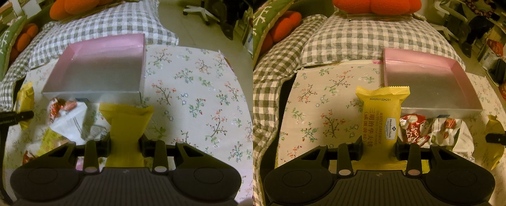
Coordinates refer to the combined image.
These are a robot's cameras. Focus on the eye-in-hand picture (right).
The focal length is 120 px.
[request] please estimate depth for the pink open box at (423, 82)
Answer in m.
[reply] About 0.304m
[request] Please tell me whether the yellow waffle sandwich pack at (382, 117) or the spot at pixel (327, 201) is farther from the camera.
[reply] The yellow waffle sandwich pack at (382, 117)
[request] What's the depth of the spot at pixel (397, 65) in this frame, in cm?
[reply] About 33.0cm
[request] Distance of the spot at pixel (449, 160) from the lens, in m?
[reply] About 0.066m
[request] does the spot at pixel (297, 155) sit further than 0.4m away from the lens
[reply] No
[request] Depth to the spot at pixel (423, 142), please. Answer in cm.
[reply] About 19.8cm
